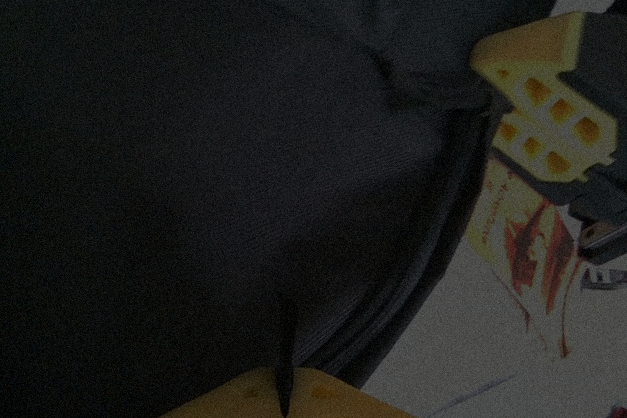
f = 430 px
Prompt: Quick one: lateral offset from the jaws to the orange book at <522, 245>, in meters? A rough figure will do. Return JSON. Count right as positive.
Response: {"right_m": 0.16}

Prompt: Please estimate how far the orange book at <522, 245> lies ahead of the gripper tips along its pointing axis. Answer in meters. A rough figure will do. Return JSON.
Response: {"value_m": 0.18}

